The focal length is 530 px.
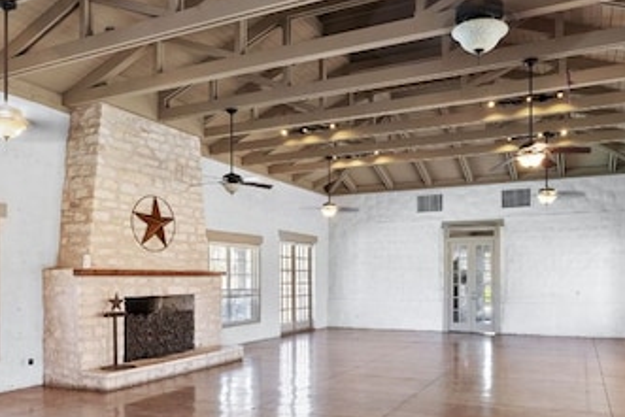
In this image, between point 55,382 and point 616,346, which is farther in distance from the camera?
point 616,346

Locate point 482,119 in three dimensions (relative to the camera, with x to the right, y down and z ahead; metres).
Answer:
(2.59, -1.30, 8.06)

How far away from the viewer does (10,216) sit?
271 inches

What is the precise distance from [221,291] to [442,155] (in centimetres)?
498

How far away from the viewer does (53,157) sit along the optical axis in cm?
751

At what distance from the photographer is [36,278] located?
23.2 ft

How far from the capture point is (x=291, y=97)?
23.8 feet

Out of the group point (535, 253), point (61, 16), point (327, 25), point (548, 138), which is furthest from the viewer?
point (535, 253)

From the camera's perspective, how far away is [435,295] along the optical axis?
12555mm

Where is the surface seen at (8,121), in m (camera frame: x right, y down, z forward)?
(-2.73, -0.74, 5.27)

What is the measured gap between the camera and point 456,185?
41.5ft

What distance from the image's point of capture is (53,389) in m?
6.72

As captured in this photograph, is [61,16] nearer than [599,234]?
Yes

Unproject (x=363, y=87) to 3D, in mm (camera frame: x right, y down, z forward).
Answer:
(671, -1458, 6841)

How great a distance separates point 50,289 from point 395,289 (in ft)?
26.8

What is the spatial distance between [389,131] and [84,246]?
486 centimetres

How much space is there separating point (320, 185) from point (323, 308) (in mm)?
3185

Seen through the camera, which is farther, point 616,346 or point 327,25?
point 616,346

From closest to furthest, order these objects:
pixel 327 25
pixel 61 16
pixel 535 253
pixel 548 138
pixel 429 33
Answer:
pixel 429 33 < pixel 61 16 < pixel 327 25 < pixel 548 138 < pixel 535 253

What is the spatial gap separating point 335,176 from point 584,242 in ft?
20.0

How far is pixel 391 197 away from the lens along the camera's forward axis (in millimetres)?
13428

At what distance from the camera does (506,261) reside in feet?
38.8

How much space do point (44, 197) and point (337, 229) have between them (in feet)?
26.1
